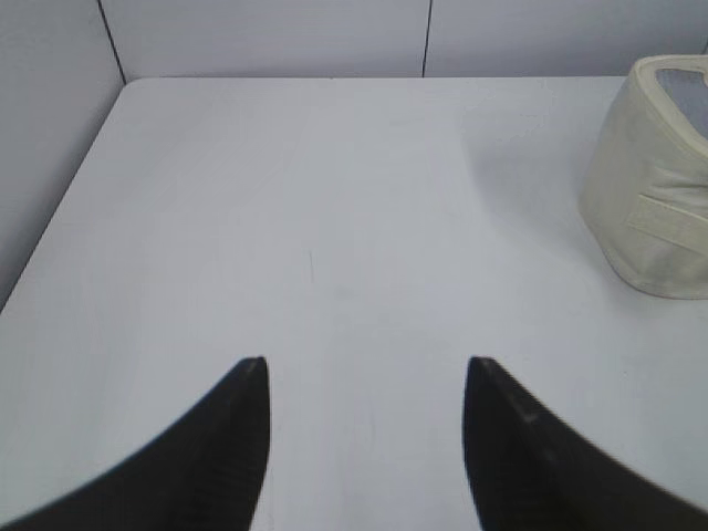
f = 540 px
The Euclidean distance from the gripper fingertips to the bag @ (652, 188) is 36cm.
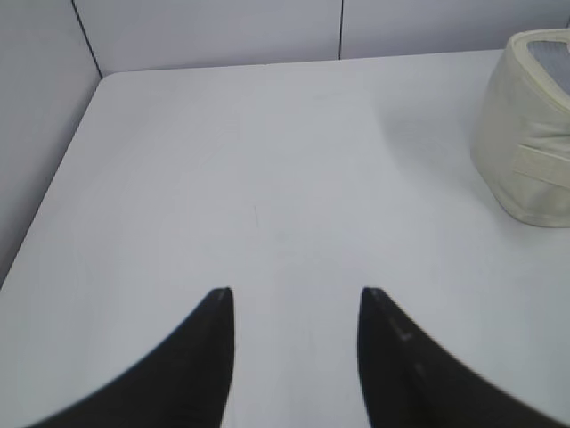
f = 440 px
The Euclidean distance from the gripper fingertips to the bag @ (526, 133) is 36cm.
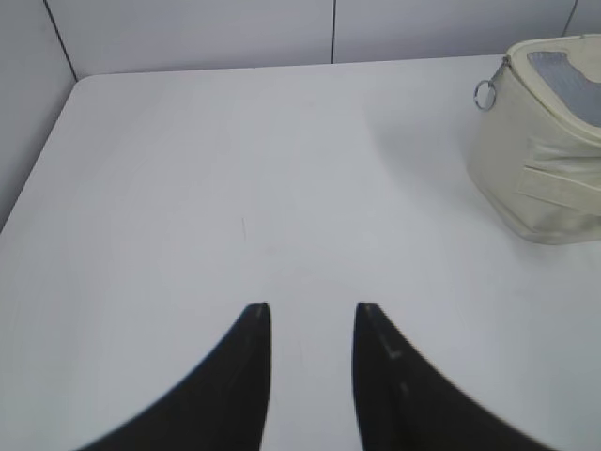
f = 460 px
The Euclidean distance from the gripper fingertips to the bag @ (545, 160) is 35cm.
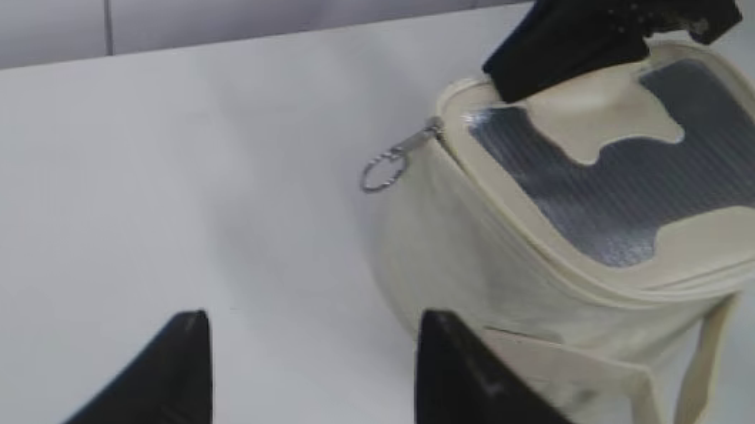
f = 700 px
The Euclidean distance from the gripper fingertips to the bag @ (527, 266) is 20cm.
